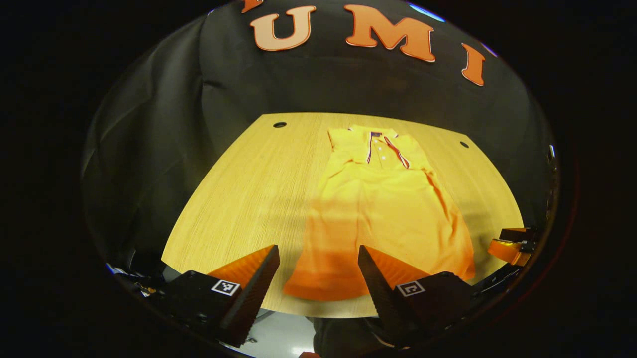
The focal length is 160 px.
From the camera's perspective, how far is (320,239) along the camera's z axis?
9.29 inches

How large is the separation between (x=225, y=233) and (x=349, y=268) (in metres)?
0.23

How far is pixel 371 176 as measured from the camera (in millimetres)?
332

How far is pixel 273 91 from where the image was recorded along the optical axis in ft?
1.94

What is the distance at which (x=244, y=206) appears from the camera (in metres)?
0.29

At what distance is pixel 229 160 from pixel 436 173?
1.926 ft

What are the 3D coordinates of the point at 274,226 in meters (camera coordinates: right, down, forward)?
(-0.077, 0.087, 0.265)

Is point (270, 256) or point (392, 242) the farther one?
point (392, 242)

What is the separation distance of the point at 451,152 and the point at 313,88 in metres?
0.63

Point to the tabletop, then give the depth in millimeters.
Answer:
(249, 199), 308 millimeters

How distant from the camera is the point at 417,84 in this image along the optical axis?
442 millimetres

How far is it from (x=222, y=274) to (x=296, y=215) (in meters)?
0.20

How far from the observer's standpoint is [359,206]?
277mm

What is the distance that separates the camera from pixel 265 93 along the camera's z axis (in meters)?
0.60

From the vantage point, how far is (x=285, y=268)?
0.676ft

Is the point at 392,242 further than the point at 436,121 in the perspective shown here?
No

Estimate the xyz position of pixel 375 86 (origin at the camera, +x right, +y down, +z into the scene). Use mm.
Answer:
(240, -459, 515)

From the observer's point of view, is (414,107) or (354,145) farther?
(414,107)
